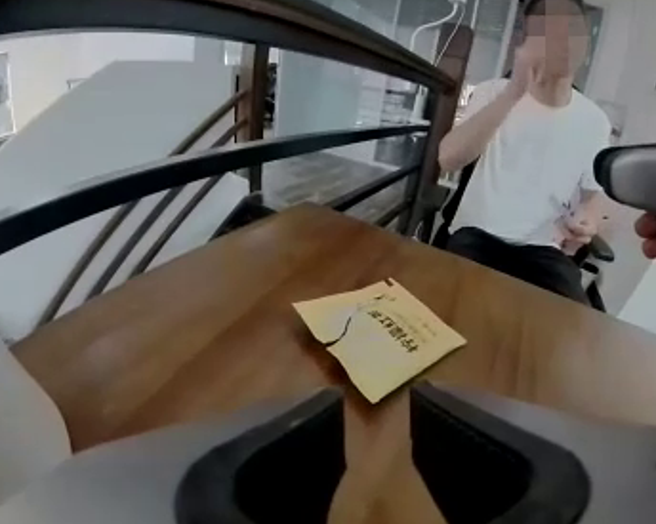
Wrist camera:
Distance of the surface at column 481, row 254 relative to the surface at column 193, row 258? Just about 764 mm.
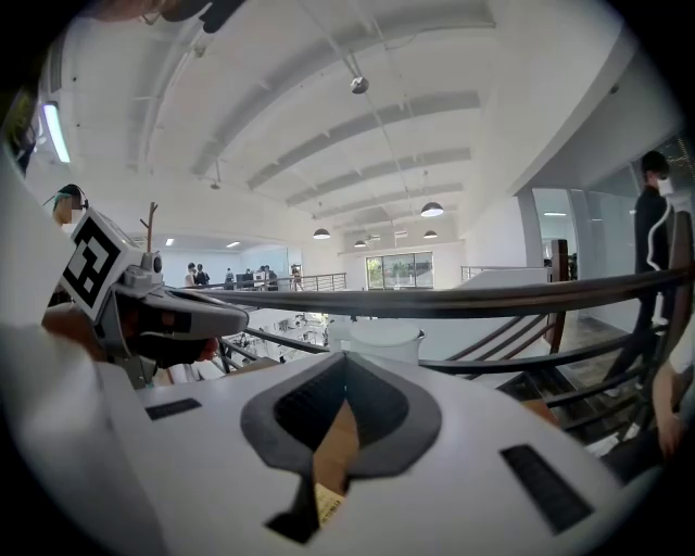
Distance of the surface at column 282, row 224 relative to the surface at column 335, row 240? Just about 2086 mm.
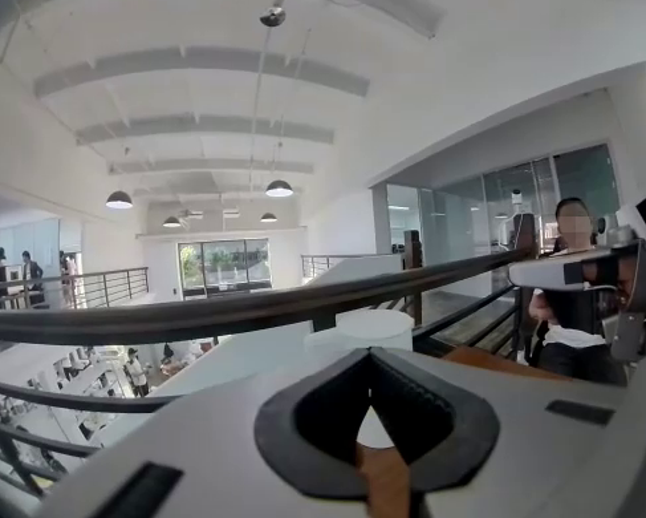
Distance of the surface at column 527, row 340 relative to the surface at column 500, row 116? Just about 1814 mm.
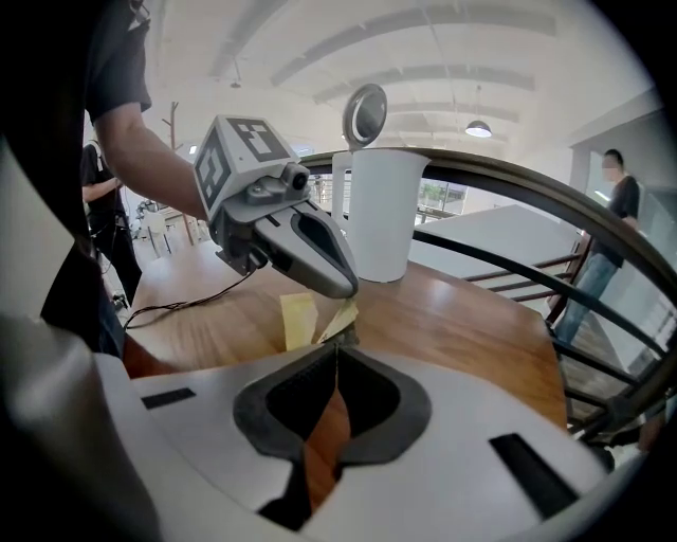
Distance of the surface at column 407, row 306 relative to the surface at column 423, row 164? Just about 243 mm.
